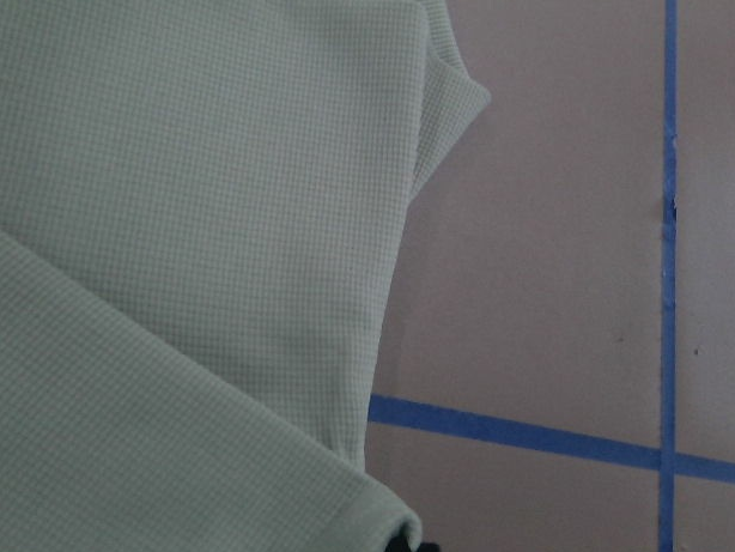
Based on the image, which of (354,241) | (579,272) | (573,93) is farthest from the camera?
(573,93)

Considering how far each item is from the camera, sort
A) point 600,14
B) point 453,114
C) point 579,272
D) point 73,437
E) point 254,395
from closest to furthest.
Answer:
point 73,437, point 254,395, point 453,114, point 579,272, point 600,14

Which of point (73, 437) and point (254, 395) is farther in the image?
point (254, 395)

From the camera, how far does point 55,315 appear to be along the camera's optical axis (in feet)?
0.504

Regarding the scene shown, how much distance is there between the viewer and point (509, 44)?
10.59 inches

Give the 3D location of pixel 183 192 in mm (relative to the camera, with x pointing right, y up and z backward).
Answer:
(-61, 28, -183)

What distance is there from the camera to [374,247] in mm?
202

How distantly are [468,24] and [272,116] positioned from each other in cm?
11.6

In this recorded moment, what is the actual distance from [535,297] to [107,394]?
0.175 metres

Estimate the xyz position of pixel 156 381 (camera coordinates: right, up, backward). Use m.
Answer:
(-0.060, -0.030, -0.156)

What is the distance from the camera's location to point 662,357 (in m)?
0.275

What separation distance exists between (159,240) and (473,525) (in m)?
0.154

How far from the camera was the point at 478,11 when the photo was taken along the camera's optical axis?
0.264 metres

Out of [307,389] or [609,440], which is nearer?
[307,389]

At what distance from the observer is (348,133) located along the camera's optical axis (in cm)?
21.0

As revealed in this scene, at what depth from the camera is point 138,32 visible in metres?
0.187

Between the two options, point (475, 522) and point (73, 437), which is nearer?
point (73, 437)

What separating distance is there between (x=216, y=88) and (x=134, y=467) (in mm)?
128

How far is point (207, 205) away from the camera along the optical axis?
0.612 ft

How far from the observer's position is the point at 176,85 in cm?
19.0

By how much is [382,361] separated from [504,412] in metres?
0.059

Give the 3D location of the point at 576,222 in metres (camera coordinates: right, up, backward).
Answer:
(0.100, 0.026, -0.266)

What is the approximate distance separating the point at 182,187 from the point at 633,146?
23.6cm
